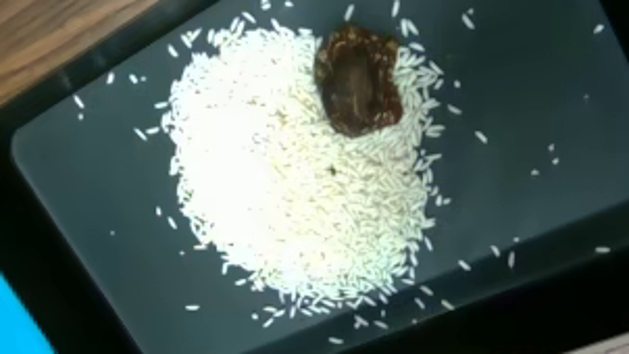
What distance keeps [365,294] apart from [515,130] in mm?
95

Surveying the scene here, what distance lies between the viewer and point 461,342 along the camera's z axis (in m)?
0.299

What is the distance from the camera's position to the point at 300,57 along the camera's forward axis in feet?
0.900

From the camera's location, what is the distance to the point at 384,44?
10.55 inches

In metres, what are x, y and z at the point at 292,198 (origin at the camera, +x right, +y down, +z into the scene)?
(-0.010, 0.009, 0.295)

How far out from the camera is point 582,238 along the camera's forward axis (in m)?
0.291

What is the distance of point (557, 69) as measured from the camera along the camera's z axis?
0.270m

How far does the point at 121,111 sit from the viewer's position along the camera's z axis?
0.290 metres

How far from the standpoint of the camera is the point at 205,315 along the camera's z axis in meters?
0.322

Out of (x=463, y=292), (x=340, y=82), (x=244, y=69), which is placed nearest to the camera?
(x=340, y=82)

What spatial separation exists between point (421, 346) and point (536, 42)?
0.135m

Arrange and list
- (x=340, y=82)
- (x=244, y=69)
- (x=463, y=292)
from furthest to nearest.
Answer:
1. (x=463, y=292)
2. (x=244, y=69)
3. (x=340, y=82)

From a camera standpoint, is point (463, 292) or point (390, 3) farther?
point (463, 292)

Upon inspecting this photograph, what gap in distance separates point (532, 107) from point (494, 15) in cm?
3.8

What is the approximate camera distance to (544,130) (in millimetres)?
278

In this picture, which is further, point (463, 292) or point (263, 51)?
point (463, 292)

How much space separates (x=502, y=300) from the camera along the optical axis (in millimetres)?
301

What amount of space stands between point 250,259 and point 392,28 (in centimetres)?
11.8

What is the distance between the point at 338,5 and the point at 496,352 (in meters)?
0.153

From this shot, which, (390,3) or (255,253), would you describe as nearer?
(390,3)

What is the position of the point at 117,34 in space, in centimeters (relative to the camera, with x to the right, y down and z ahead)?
(-8.3, -6.0, 27.6)

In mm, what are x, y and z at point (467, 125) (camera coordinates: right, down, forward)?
(59, -20, 279)

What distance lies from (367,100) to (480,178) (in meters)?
0.062
